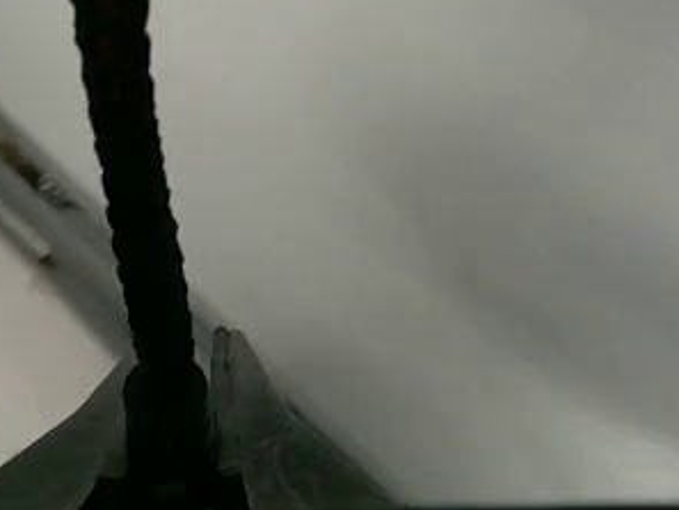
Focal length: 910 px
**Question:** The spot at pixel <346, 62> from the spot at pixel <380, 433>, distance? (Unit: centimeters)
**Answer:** 8.6 centimeters

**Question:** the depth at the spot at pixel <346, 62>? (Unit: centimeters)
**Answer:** 20.8 centimeters

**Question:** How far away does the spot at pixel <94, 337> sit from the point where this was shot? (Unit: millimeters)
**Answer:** 256 millimeters

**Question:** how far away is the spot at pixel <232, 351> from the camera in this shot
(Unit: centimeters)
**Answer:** 13.4 centimeters

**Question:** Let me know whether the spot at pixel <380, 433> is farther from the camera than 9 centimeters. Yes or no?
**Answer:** Yes

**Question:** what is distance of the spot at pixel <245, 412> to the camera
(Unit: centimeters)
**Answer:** 10.6 centimeters

